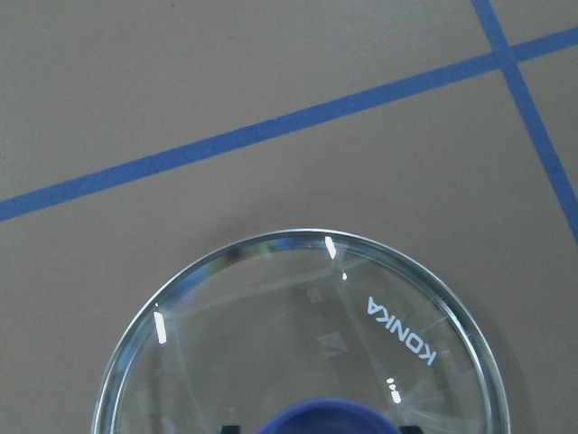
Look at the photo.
The point at column 480, row 156 sits 237mm from the camera.
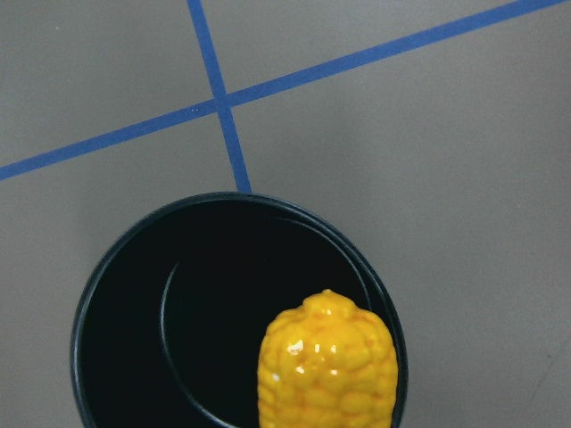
The point at column 143, row 150 sits 306mm from the camera.
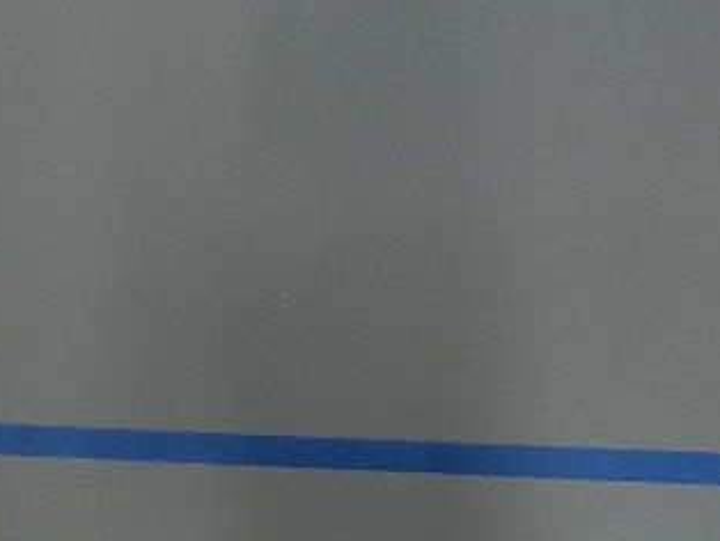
The point at column 124, row 115 sits 359mm from the camera.
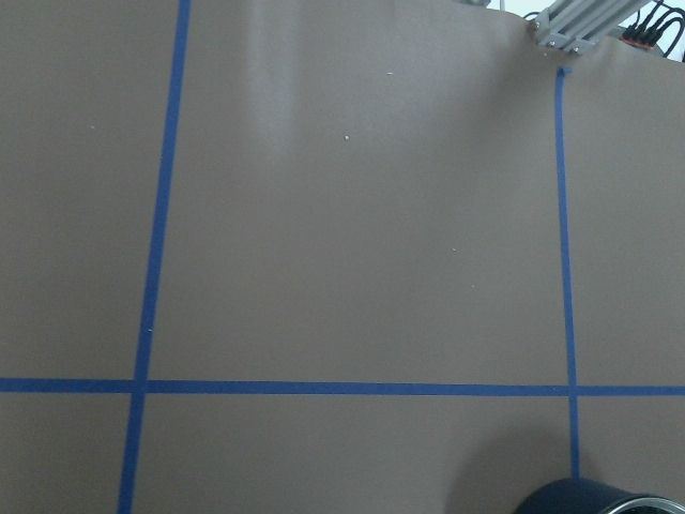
The point at column 427, row 289 sits 477mm from the camera.
